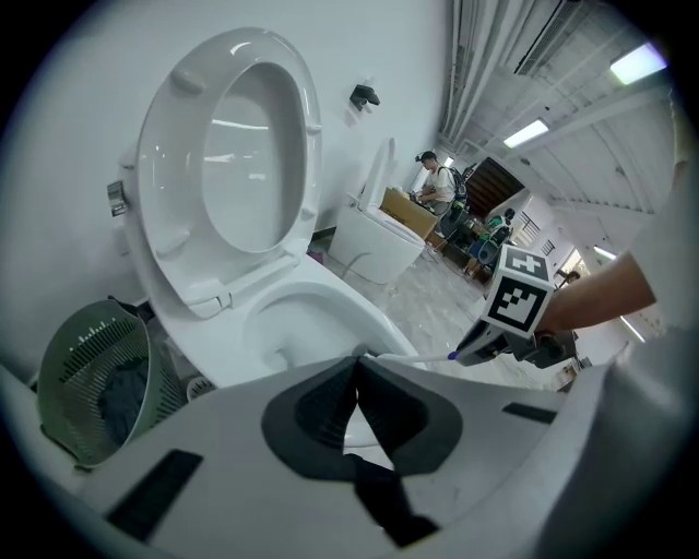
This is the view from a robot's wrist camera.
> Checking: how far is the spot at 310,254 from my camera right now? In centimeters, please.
119.0 centimeters or so.
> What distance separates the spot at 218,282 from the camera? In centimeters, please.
23.1 centimeters or so.
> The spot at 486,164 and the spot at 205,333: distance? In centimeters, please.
Just about 573.7 centimeters.
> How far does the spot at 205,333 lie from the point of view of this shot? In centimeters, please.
It's roughly 20.3 centimeters from the lens.
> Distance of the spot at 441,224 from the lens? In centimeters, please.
It's roughly 351.3 centimeters from the lens.
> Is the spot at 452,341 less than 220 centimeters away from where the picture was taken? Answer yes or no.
Yes.
